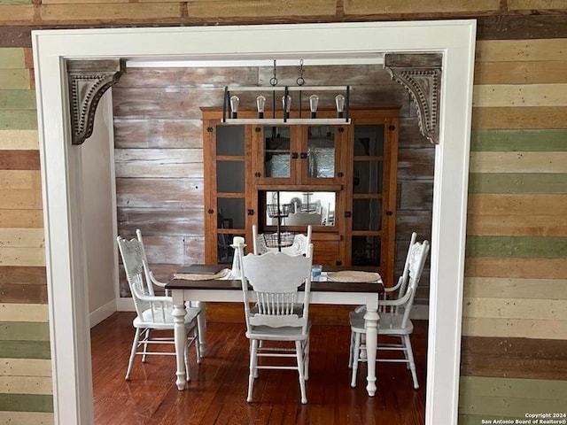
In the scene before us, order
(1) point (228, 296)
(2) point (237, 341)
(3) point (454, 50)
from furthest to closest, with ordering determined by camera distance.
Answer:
1. (2) point (237, 341)
2. (1) point (228, 296)
3. (3) point (454, 50)

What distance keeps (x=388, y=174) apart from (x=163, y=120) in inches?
84.4

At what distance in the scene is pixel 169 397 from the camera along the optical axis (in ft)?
10.4

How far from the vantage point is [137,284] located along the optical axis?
349 centimetres

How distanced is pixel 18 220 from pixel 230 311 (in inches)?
108

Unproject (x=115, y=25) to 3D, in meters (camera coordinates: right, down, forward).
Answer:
(-0.65, -0.73, 1.96)

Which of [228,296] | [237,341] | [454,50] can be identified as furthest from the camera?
[237,341]

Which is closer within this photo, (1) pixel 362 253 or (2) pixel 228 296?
(2) pixel 228 296

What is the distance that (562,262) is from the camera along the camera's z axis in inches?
75.7

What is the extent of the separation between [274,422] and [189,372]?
86cm

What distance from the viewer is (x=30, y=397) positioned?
2.18 meters

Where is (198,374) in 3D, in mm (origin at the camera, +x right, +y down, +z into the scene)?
(-589, 1132, 3535)

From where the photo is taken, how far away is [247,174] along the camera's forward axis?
14.7ft

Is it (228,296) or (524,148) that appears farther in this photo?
(228,296)

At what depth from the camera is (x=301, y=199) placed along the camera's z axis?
4602 mm

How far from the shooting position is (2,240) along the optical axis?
213 centimetres

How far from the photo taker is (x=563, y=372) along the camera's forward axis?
77.3 inches

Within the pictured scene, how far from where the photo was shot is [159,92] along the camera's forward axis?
4.75 metres

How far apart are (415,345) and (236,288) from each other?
179 cm

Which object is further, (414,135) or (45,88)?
(414,135)

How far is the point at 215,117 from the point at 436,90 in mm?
2807

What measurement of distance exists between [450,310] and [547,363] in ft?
1.42

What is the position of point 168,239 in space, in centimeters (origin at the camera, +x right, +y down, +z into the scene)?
(-111, 26, 490)
